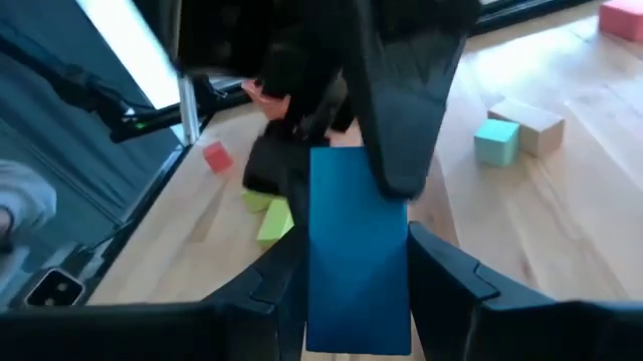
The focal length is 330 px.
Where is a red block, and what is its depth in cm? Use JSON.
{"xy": [217, 156], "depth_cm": 47.1}
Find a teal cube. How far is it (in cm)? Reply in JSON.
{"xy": [496, 135], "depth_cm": 29.2}
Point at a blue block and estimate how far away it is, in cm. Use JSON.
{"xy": [358, 280], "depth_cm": 9.2}
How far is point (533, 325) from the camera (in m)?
0.04
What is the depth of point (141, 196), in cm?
228.9
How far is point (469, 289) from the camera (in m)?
0.06
